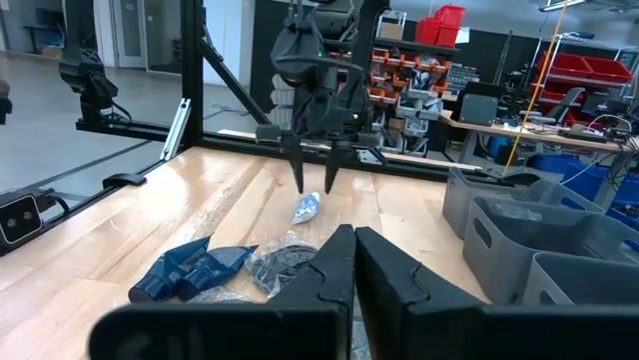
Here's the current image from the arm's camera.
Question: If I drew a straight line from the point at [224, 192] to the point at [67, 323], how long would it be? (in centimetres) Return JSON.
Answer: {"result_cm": 29.1}

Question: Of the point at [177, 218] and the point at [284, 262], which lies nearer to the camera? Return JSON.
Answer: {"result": "point at [284, 262]"}

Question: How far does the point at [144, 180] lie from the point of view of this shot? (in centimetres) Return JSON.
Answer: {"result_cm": 53.2}

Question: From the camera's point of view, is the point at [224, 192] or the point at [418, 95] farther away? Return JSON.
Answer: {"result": "point at [418, 95]"}

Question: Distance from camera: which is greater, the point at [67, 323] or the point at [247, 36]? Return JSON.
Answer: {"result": "point at [247, 36]"}

